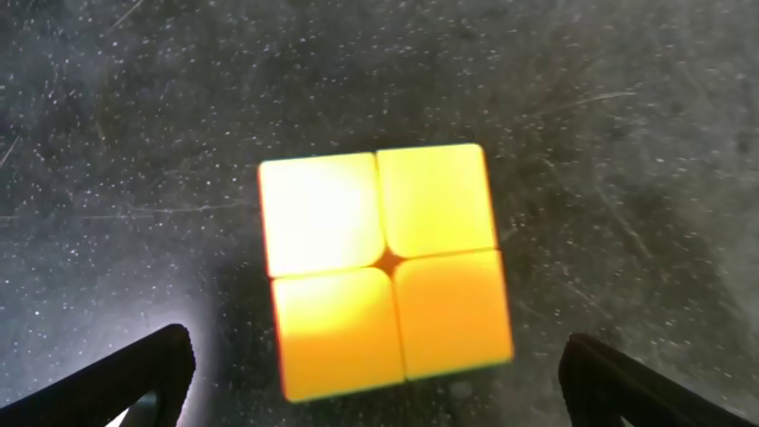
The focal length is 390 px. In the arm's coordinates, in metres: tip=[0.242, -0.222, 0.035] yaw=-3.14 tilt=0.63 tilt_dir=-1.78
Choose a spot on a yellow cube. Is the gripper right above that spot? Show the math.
Yellow cube: pixel (386, 272)
Where the gripper would land: (378, 336)
Error right in the image ≈ -0.001 m
Error up in the image ≈ 0.017 m
Image right, in the arm's axes = (cos(yaw), sin(yaw)) = (cos(-3.14), sin(-3.14)) = (-1.000, -0.002)
Image up, in the arm's axes = (-sin(yaw), cos(yaw)) = (0.002, -1.000)
Move = error right · image right + error up · image up = -0.001 · (-1.000, -0.002) + 0.017 · (0.002, -1.000) = (0.001, -0.017) m
Target = tip + move = (0.242, -0.222) + (0.001, -0.017) = (0.243, -0.239) m
Length of the move = √(0.001² + (-0.017)²) = 0.017 m
Lined up (within 0.02 m)? 0.017 < 0.02, so yes
